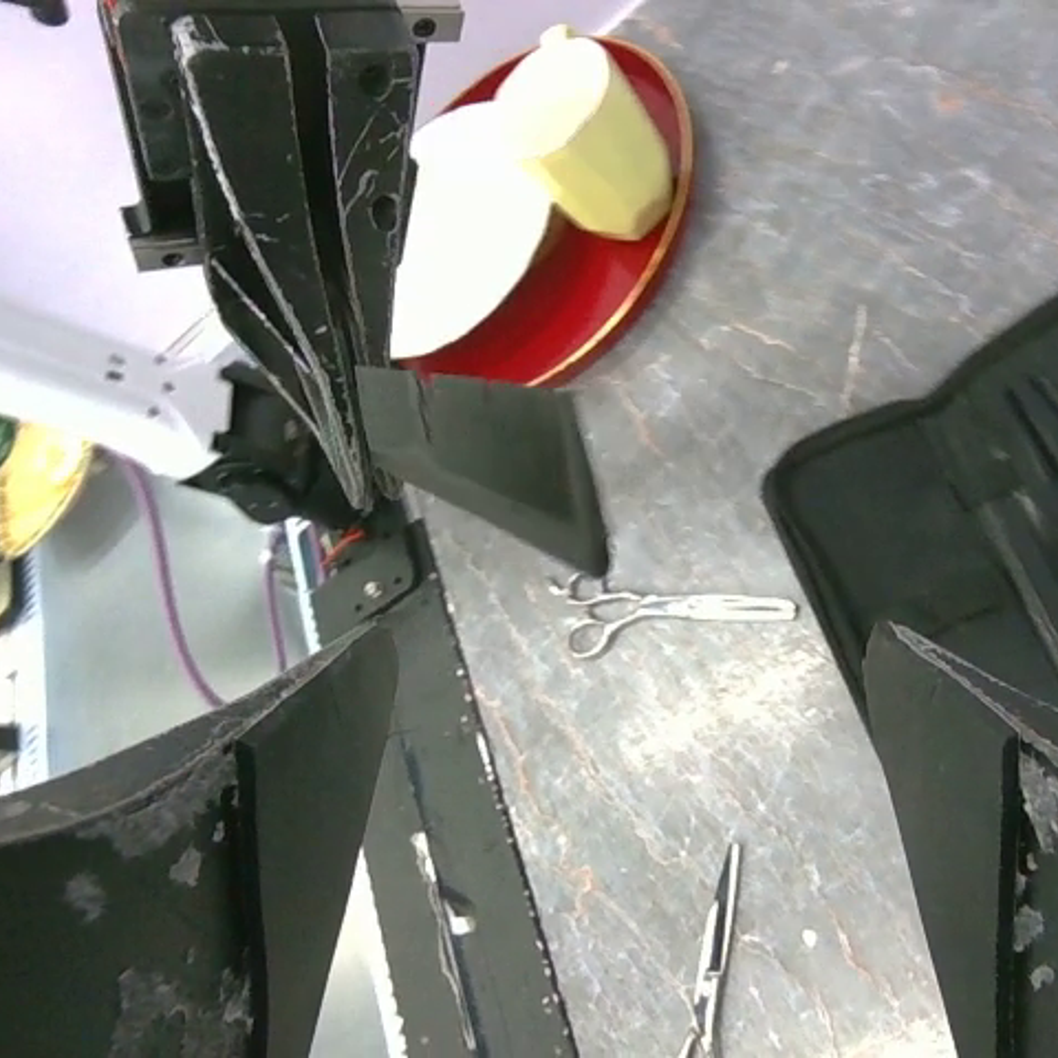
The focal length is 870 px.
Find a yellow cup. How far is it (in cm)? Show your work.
Pixel: (580, 131)
Edges: (521, 62), (663, 216)
Span in pixels = √((663 - 521)² + (216 - 62)²) = 209 px
True span ≈ 12.7 cm
Distance from the camera = focal length · true span / span in pixels = 870 · 12.7 / 209 = 52.9 cm
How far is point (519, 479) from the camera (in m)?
0.15
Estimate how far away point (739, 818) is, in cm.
45.7
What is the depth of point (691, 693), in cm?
49.0
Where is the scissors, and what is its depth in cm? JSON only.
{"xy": [589, 638], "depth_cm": 53.4}
